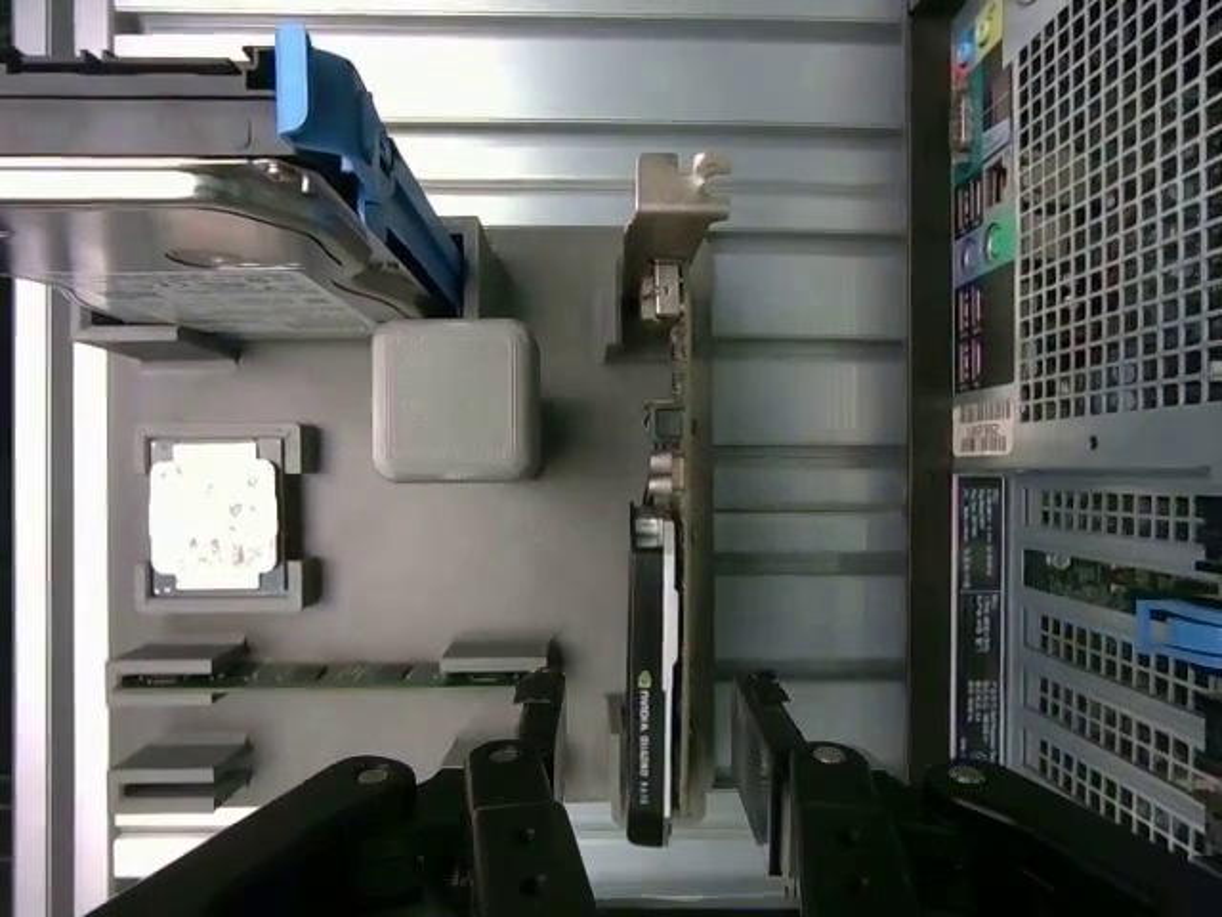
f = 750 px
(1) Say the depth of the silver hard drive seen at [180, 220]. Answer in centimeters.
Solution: 13.8
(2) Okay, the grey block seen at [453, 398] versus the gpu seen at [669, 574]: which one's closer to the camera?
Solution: grey block
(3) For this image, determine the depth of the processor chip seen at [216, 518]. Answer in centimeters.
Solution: 25.4
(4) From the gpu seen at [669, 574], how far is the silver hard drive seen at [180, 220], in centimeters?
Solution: 13.4
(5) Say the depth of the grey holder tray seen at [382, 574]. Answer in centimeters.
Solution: 27.2
